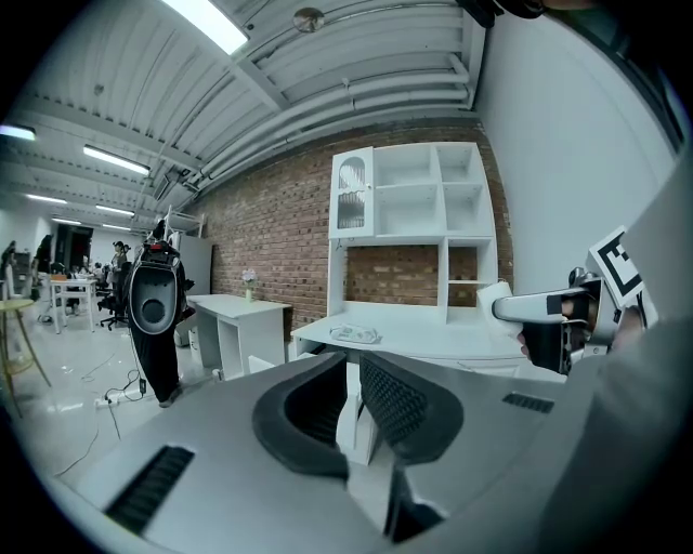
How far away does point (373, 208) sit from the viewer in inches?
36.93

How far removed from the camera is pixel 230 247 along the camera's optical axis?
1.884m

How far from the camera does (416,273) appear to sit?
3.764 ft

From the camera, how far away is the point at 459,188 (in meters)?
0.834

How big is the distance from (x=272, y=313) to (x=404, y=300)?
1.060m

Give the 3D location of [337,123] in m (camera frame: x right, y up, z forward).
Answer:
(-0.116, 1.490, 1.267)

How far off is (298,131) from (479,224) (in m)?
1.920

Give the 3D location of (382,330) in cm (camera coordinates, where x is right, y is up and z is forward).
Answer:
(16.1, -26.7, 75.4)

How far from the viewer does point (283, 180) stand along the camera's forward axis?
1617 mm

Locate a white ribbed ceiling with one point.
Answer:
[324,65]

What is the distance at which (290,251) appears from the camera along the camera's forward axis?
152.8 cm

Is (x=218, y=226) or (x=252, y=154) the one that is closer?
(x=252, y=154)

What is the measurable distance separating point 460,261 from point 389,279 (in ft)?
1.757

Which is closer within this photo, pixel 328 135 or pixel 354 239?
pixel 354 239

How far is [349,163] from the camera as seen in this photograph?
39.52 inches

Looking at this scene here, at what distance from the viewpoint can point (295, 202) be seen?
1.537 metres

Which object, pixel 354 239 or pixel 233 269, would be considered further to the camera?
pixel 233 269

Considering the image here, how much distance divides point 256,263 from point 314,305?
2.894 ft
